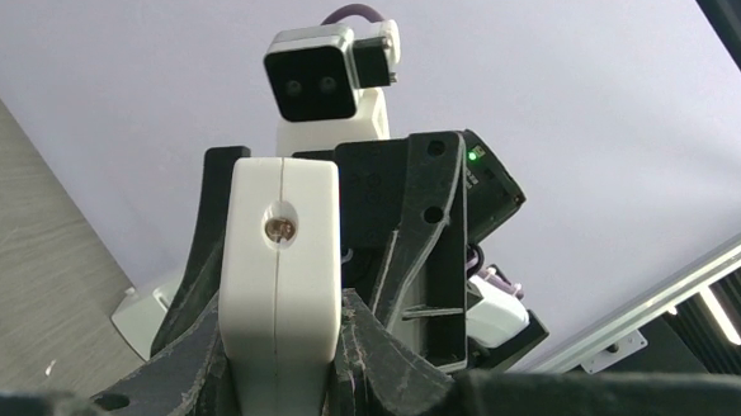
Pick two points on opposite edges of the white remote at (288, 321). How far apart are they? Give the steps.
Actual span: about 1.9 cm
Endpoints: (218, 321), (338, 321)
Span in the image = 338 - 218 = 120 px
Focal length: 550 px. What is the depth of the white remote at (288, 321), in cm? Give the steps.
Distance = focal length * actual span / span in the image = 550 * 1.9 / 120 = 8.7 cm
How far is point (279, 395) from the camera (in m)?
0.11
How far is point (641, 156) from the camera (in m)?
0.81
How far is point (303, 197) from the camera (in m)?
0.10
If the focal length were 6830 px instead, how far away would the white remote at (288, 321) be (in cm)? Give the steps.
Distance = focal length * actual span / span in the image = 6830 * 1.9 / 120 = 108.1 cm
